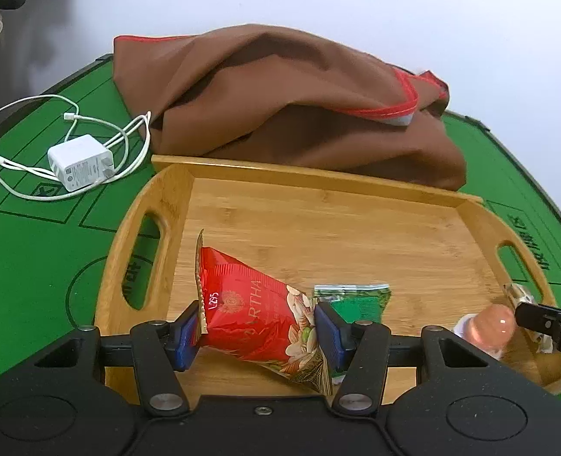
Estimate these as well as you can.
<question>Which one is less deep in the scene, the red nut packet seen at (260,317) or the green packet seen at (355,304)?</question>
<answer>Pretty sure it's the red nut packet.</answer>
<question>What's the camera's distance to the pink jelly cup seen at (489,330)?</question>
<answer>19.1 centimeters.</answer>
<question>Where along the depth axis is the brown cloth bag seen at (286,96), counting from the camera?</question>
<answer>25.3 centimeters, roughly.</answer>
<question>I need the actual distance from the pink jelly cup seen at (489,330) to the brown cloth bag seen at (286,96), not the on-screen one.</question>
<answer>About 24.3 centimeters apart.</answer>
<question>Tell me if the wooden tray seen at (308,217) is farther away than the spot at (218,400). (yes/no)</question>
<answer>Yes</answer>
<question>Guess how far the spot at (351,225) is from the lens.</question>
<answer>That's 28.4 centimeters.</answer>
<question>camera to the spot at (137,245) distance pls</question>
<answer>Its depth is about 23.7 centimeters.</answer>
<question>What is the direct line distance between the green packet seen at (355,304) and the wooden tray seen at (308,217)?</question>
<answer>Close to 10.9 centimeters.</answer>
